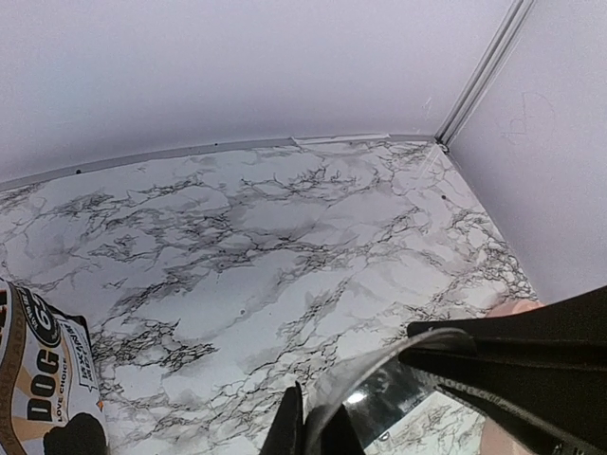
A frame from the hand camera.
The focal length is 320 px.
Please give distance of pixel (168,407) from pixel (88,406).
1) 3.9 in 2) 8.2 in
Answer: 1
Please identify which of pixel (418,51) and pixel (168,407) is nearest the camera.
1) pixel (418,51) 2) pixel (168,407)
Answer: 2
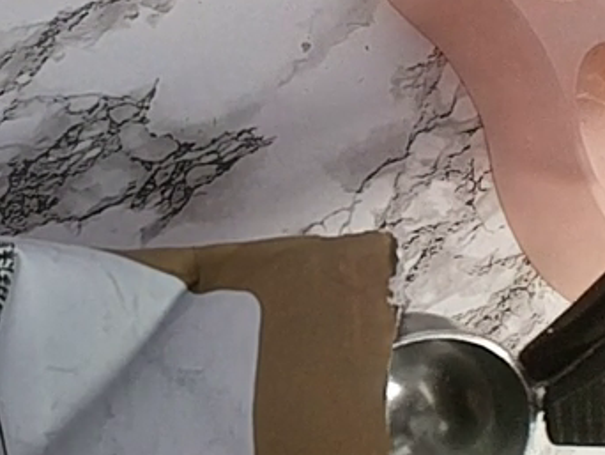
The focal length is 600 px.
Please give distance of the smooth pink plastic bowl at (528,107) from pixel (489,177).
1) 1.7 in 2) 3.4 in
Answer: 1
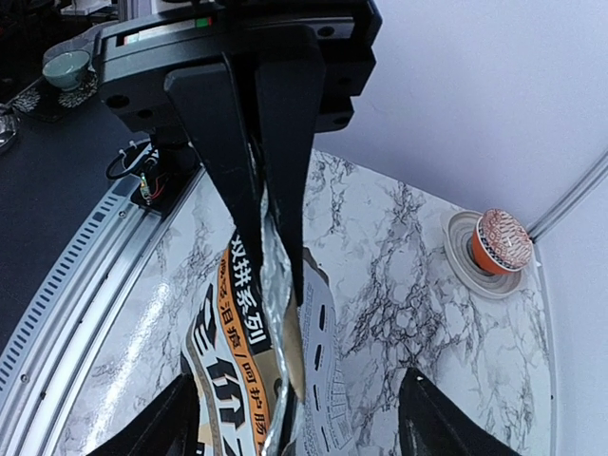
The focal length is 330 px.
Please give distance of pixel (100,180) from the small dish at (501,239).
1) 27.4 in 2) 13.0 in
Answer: 1
